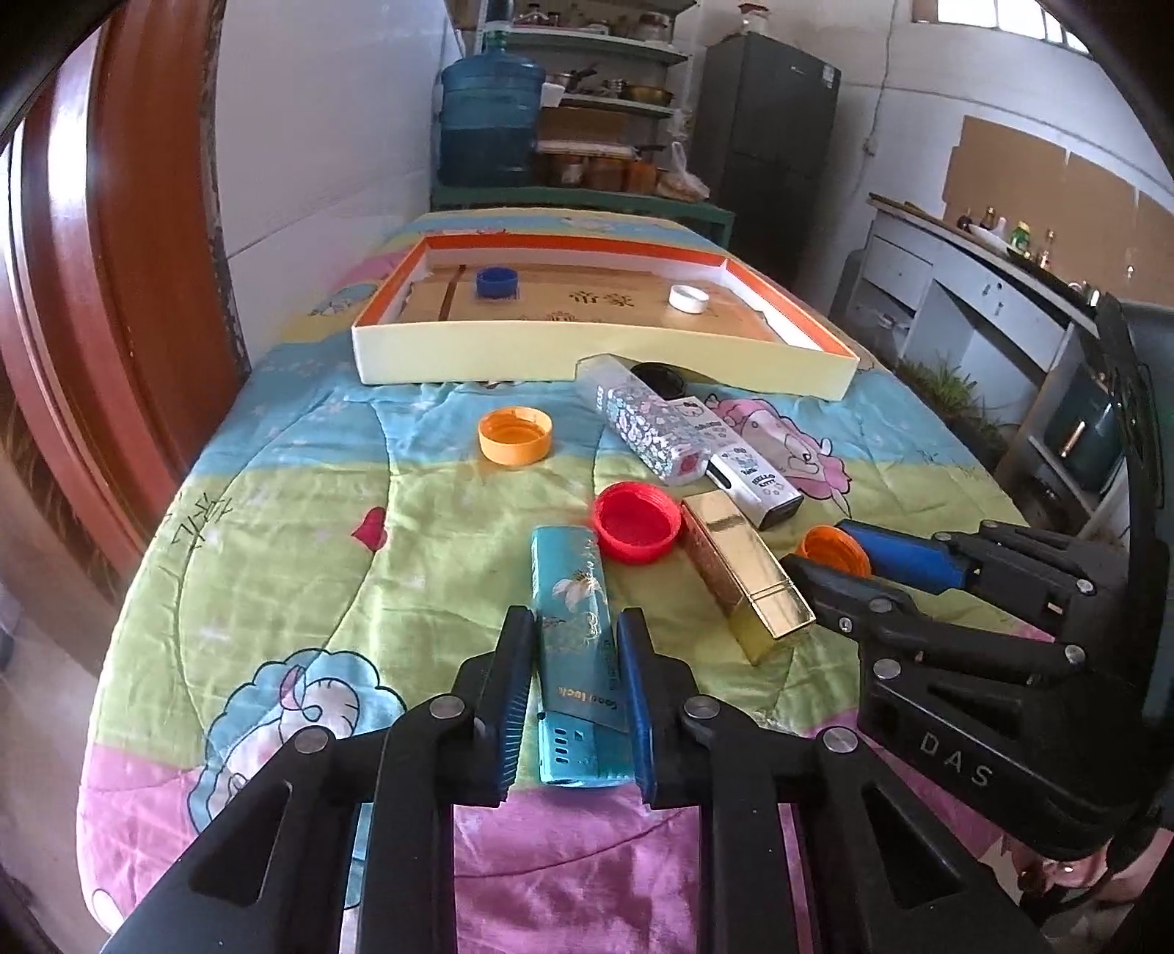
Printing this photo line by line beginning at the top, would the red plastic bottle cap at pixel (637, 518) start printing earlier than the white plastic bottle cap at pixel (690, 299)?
no

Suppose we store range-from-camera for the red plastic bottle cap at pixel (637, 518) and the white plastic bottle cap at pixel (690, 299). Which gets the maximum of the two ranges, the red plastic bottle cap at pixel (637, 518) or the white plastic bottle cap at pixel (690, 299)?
the white plastic bottle cap

